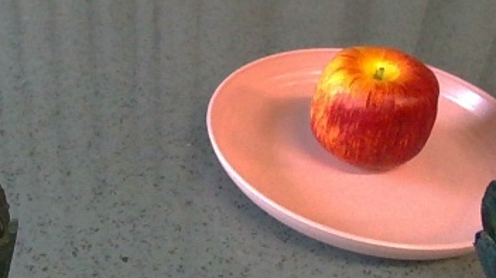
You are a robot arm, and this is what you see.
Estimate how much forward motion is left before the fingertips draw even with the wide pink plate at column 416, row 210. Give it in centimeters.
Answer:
15 centimeters
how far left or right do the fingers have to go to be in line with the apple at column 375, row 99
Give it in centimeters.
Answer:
right 9 centimeters
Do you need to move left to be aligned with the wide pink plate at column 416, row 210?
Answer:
no
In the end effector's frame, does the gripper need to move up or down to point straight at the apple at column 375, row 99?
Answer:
down
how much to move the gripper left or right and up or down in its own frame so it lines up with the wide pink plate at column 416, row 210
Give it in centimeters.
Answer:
right 12 centimeters, down 15 centimeters
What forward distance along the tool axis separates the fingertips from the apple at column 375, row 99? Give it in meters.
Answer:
0.18 meters
